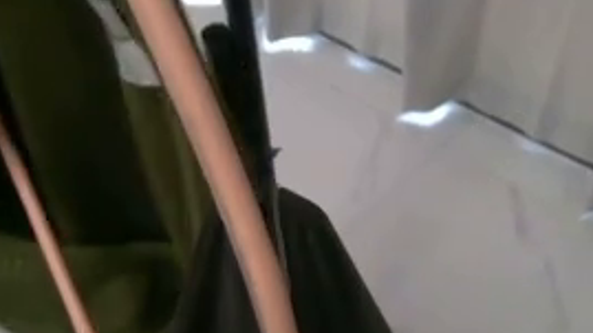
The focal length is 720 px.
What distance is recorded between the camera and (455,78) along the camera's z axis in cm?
152.0

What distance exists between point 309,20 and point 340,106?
0.857 ft

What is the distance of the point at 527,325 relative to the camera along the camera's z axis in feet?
4.066

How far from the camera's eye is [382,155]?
1.518 meters

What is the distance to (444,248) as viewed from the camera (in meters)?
1.355

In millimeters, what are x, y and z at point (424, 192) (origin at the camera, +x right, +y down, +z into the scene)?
(245, 55, 1445)

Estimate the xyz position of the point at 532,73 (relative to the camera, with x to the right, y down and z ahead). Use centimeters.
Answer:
(43.5, -16.9, 142.0)

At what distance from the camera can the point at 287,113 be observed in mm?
1625

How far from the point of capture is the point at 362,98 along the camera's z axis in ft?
5.360

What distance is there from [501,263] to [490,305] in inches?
3.56

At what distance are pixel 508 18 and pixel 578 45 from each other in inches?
5.57

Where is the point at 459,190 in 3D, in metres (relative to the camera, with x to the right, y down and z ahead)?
(0.311, 0.050, 1.441)

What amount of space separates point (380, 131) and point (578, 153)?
1.256ft

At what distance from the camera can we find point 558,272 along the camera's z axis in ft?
4.275

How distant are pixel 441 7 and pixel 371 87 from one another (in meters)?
0.305

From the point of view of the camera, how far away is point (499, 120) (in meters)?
1.544

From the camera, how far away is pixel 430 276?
1317 mm
